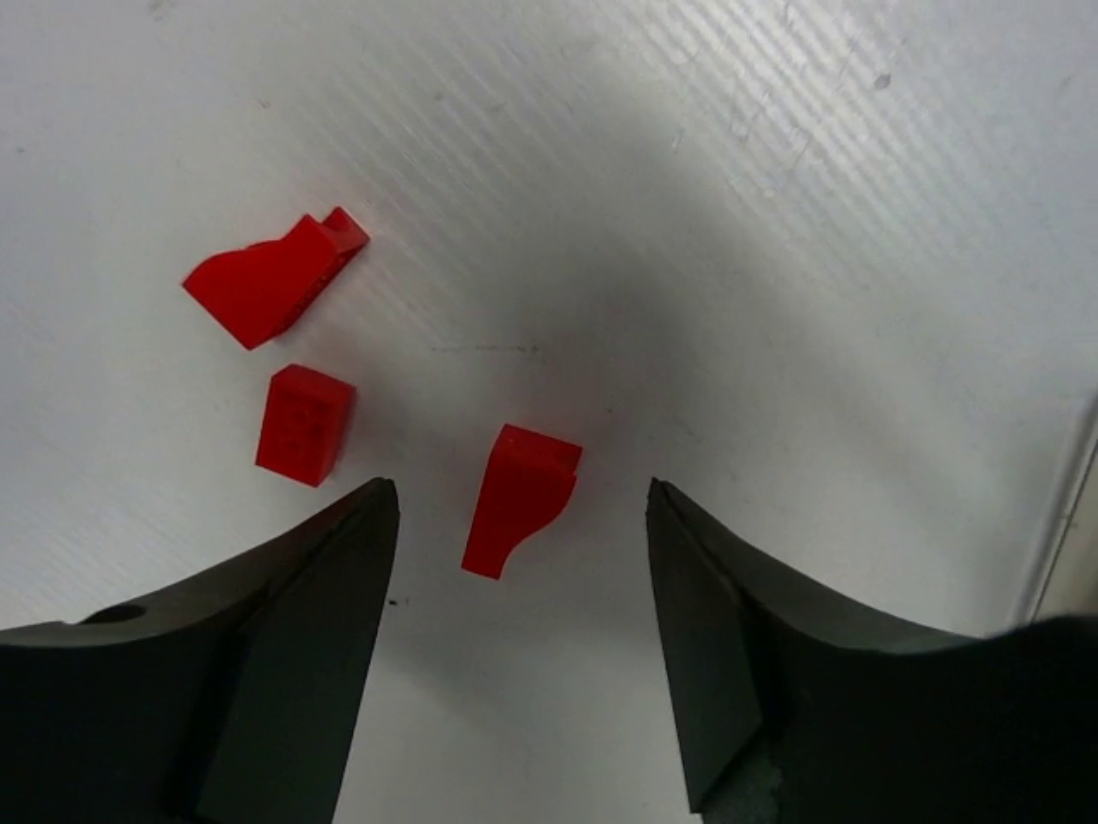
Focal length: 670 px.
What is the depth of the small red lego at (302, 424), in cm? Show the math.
True size: about 2.6 cm
Endpoints: (287, 476), (318, 371)
Size in the image = sqrt((318 - 287)^2 + (476 - 371)^2) = 109 px
Distance from the camera = focal length * true size / size in the image = 670 * 2.6 / 109 = 16.0 cm
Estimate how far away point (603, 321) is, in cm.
14.4
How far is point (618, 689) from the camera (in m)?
0.183
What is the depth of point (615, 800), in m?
0.201
